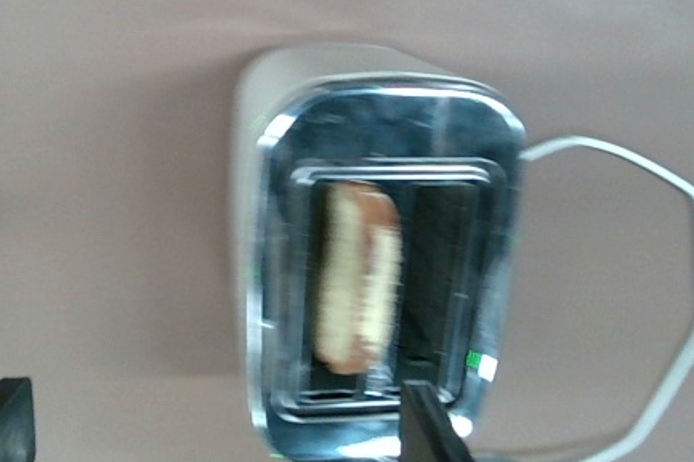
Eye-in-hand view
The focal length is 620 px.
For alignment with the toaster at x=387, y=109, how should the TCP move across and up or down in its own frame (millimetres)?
The alignment correction needed for the toaster at x=387, y=109 in gripper coordinates is 76 millimetres right and 72 millimetres up.

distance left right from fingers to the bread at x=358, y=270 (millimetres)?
62 millimetres right to line up with the bread at x=358, y=270.

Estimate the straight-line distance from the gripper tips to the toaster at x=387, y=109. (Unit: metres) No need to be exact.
About 0.20 metres.

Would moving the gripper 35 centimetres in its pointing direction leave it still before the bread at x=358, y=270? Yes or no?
no

